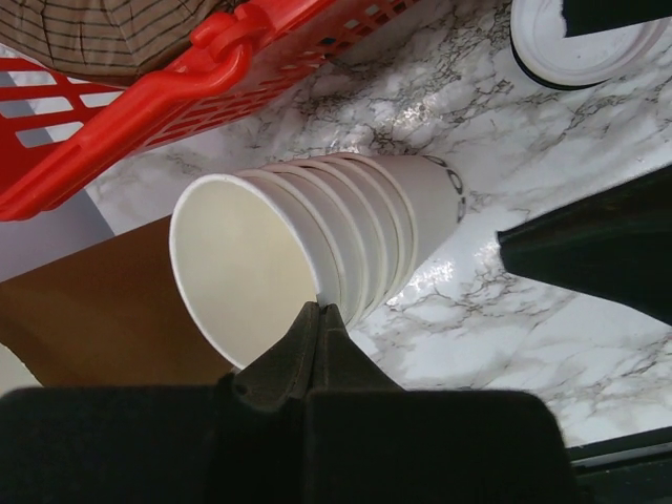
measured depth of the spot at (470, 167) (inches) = 14
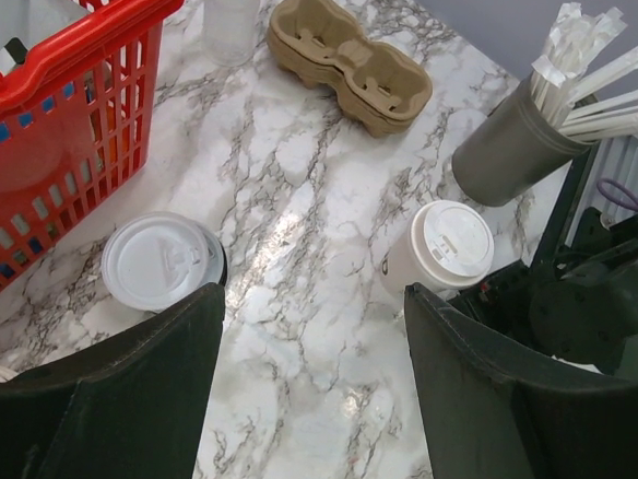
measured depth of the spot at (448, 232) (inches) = 15
